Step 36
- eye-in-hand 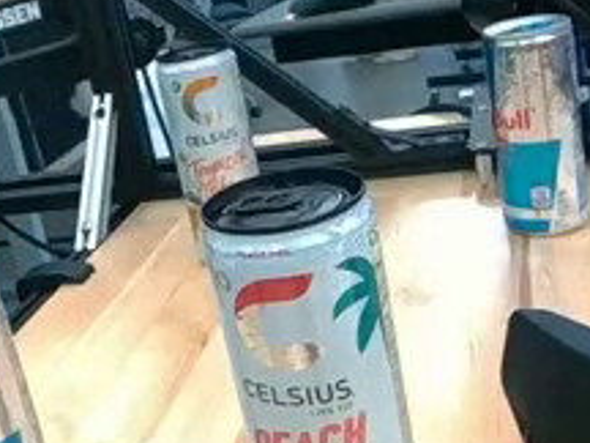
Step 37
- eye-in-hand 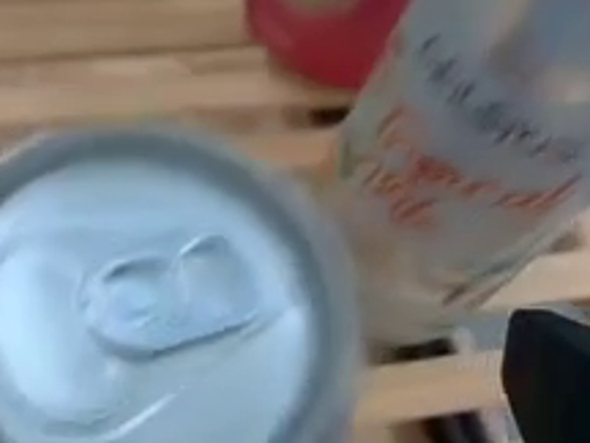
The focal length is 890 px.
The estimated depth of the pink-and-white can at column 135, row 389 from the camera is 0.104 m.
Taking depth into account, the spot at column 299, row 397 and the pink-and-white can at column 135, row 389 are 0.020 m apart.
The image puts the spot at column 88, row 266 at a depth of 0.110 m.
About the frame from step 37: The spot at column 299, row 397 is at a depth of 0.109 m.
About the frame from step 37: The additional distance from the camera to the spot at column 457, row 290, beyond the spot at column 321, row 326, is 0.107 m.
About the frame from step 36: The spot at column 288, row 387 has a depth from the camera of 0.291 m.
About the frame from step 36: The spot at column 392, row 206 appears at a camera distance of 0.711 m.
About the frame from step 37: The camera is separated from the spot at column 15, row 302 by 0.105 m.
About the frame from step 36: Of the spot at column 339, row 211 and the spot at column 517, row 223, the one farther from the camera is the spot at column 517, row 223.
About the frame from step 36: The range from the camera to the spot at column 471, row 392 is 0.461 m.
